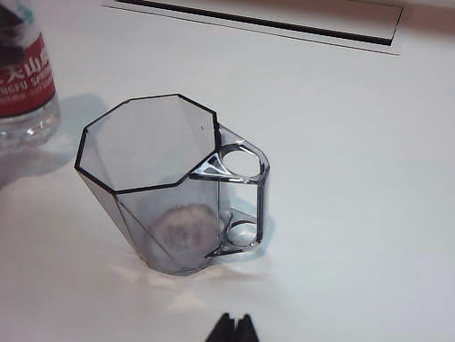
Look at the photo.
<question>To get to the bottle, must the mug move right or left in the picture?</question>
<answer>left</answer>
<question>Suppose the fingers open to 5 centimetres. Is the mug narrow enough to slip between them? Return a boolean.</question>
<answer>false</answer>
